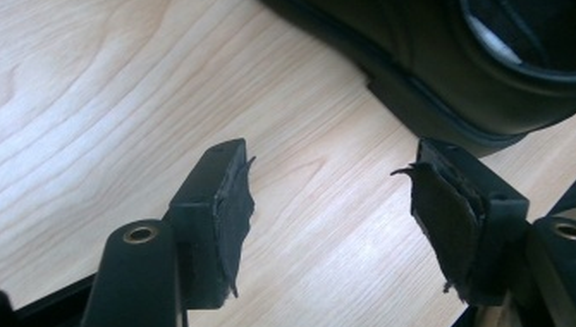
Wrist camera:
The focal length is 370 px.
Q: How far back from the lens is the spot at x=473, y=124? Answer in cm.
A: 19.0 centimeters
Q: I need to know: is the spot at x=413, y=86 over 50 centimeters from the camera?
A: no
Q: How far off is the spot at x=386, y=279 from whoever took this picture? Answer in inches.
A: 8.3 inches
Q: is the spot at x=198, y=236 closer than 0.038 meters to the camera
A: no
